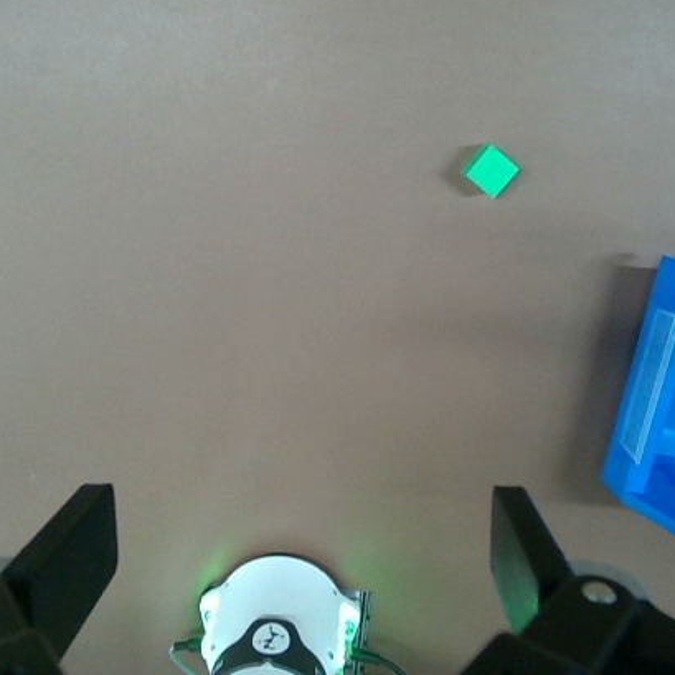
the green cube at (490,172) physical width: 4 cm
